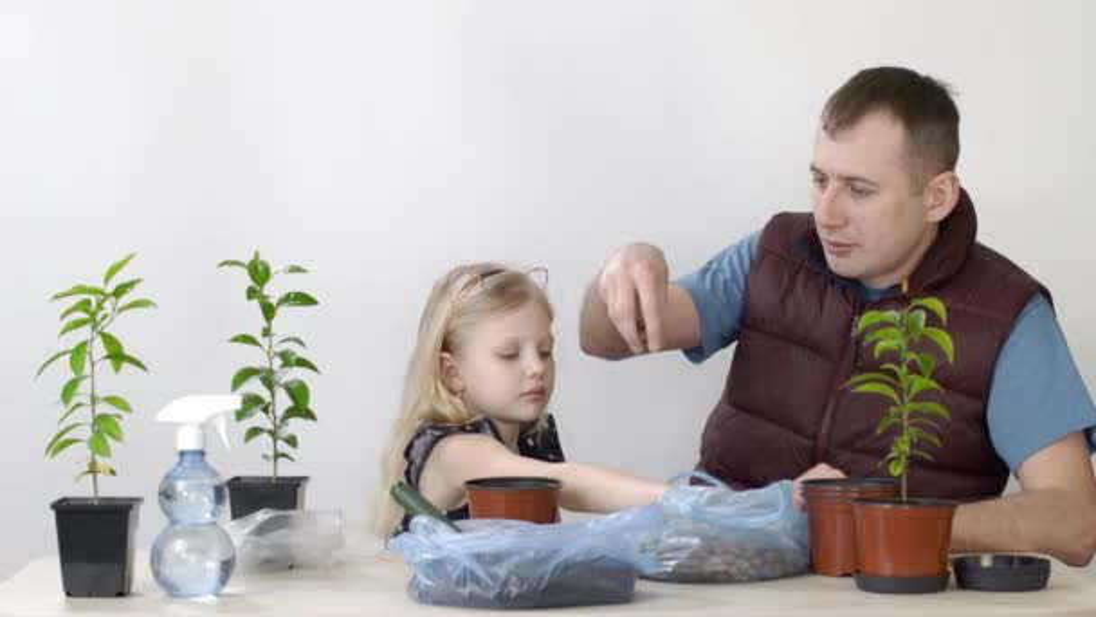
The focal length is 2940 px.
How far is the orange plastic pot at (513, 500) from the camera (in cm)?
368.0
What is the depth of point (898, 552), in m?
3.481
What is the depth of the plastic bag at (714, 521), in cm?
357.2
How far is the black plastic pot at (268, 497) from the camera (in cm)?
394.8
